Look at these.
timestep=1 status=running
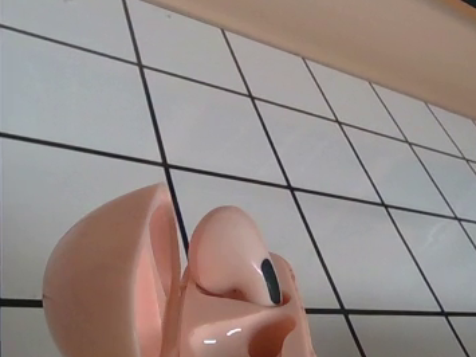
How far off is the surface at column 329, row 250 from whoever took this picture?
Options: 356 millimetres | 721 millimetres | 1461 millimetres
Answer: 356 millimetres
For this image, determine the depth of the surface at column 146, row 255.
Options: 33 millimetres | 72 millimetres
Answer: 72 millimetres
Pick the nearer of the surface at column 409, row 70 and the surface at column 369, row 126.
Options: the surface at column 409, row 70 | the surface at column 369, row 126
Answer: the surface at column 369, row 126
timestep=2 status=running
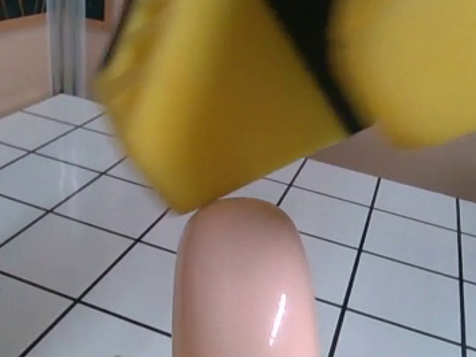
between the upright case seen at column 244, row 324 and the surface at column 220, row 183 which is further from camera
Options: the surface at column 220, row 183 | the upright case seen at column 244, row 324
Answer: the surface at column 220, row 183
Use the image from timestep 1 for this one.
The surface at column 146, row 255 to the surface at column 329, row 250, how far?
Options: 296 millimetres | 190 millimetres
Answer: 296 millimetres
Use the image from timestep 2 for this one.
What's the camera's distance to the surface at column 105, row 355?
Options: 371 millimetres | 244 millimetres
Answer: 371 millimetres
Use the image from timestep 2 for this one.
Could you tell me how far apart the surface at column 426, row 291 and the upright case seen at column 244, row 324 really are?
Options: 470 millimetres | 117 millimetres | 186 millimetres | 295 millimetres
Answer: 470 millimetres
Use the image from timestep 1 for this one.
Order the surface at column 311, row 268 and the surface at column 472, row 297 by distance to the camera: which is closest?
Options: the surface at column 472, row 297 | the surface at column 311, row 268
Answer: the surface at column 311, row 268
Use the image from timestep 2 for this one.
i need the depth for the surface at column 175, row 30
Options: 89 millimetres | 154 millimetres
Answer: 89 millimetres
